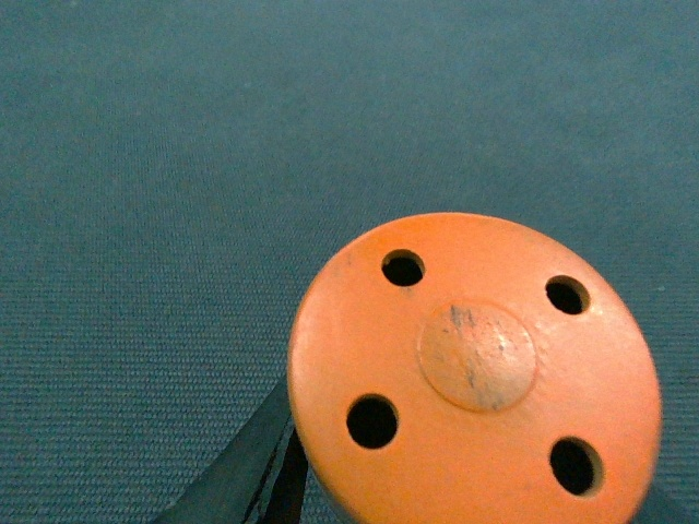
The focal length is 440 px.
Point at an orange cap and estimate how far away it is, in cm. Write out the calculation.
Pixel: (475, 372)
Endpoints: (288, 368), (653, 368)
Size in the image = 653 - 288 = 365 px
Actual size ≈ 5.4 cm
Depth = focal length · actual size / size in the image = 440 · 5.4 / 365 = 6.5 cm
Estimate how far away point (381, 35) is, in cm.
34.6
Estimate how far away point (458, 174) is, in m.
0.234
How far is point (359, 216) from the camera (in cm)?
21.1
